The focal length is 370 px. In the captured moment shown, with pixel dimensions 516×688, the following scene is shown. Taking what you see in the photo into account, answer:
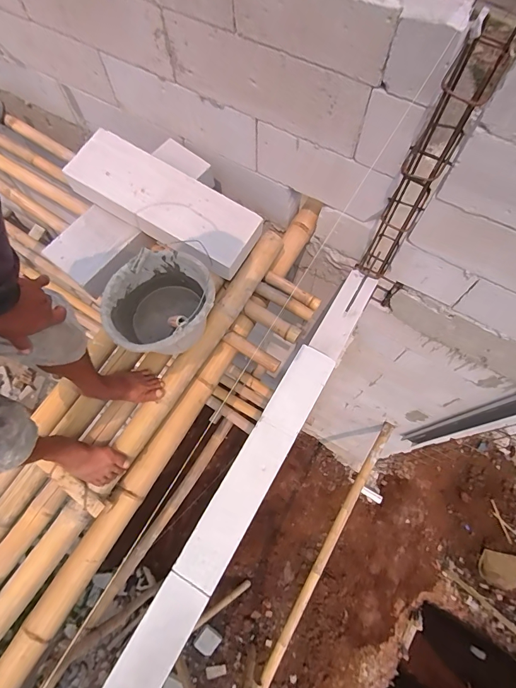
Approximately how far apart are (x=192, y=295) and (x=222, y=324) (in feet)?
0.412

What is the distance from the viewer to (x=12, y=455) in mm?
621

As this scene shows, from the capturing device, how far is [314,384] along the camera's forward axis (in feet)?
3.031

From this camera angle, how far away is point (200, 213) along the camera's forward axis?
1.121 metres

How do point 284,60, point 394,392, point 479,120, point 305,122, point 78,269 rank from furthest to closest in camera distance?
point 394,392 → point 78,269 → point 305,122 → point 284,60 → point 479,120

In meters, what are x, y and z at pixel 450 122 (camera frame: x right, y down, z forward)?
(0.466, -0.537, 0.903)

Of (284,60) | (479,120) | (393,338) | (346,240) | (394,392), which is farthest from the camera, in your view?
(394,392)

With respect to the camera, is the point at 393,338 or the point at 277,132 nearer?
the point at 277,132

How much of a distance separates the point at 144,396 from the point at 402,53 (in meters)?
0.999

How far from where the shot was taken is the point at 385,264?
1350 mm

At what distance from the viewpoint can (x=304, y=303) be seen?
48.04 inches

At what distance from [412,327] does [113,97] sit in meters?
1.440

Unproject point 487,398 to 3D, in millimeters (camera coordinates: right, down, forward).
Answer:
(1000, 238, 1622)

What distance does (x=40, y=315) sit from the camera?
1.889 ft

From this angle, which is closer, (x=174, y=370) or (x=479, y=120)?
(x=479, y=120)

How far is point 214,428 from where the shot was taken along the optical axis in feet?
8.905

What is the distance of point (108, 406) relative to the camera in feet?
3.457

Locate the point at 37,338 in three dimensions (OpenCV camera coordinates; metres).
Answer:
(-0.362, -0.009, 0.612)

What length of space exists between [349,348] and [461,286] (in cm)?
86.6

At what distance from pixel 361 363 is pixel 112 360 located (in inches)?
55.58

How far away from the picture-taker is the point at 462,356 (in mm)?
1474

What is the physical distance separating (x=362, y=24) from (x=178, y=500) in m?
2.529

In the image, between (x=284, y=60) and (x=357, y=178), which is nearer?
(x=284, y=60)
